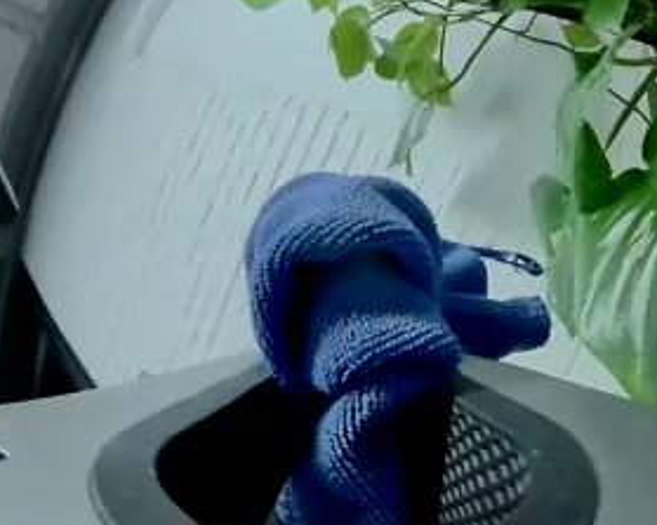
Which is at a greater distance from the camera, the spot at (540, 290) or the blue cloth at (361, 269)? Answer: I think the spot at (540, 290).
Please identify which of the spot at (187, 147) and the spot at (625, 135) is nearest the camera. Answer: The spot at (625, 135) is nearer the lens.
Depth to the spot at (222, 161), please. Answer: Roughly 109.8 cm.
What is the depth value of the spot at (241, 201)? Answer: The depth is 106.2 cm.
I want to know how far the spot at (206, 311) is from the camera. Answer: The camera is 113.8 cm from the spot at (206, 311).
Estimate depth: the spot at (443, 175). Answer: Maybe 78.3 cm.
